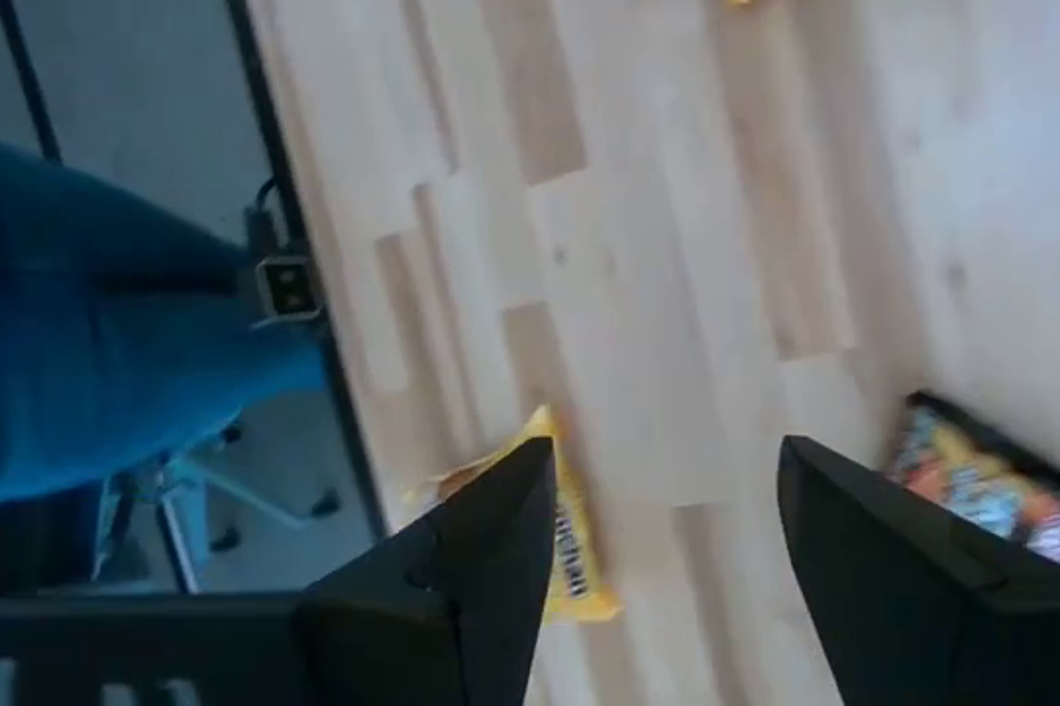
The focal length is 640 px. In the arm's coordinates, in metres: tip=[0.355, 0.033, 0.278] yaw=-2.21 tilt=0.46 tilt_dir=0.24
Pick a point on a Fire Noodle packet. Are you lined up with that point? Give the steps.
Fire Noodle packet: pixel (958, 463)
Where the gripper would land: (800, 356)
Offset right in the picture: about 0.081 m
Offset up in the picture: about -0.050 m
Picture right, in the arm's axes = (cos(yaw), sin(yaw)) = (cos(-2.21), sin(-2.21)) = (-0.597, -0.803)
Picture up, in the arm's axes = (-sin(yaw), cos(yaw)) = (0.803, -0.597)
Move = offset right * picture right + offset up * picture up = 0.081 * (-0.597, -0.803) + (-0.050) * (0.803, -0.597) = (-0.089, -0.035) m
Goal = tip + move = (0.355, 0.033) + (-0.089, -0.035) = (0.266, -0.002) m
Distance to move = sqrt((-0.089)^2 + (-0.035)^2) = 0.096 m
Lined up (within 0.02 m)? 0.096 >= 0.02, so no
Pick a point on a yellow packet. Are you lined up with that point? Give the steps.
Yellow packet: pixel (583, 601)
Where the gripper would land: (800, 356)
Offset right in the picture: about -0.126 m
Offset up in the picture: about -0.159 m
Picture right, in the arm's axes = (cos(yaw), sin(yaw)) = (cos(-2.21), sin(-2.21)) = (-0.597, -0.803)
Picture up, in the arm's axes = (-sin(yaw), cos(yaw)) = (0.803, -0.597)
Move = offset right * picture right + offset up * picture up = -0.126 * (-0.597, -0.803) + (-0.159) * (0.803, -0.597) = (-0.052, 0.196) m
Goal = tip + move = (0.355, 0.033) + (-0.052, 0.196) = (0.303, 0.229) m
Distance to move = sqrt((-0.052)^2 + 0.196^2) = 0.203 m
Lined up (within 0.02 m)? 0.203 >= 0.02, so no
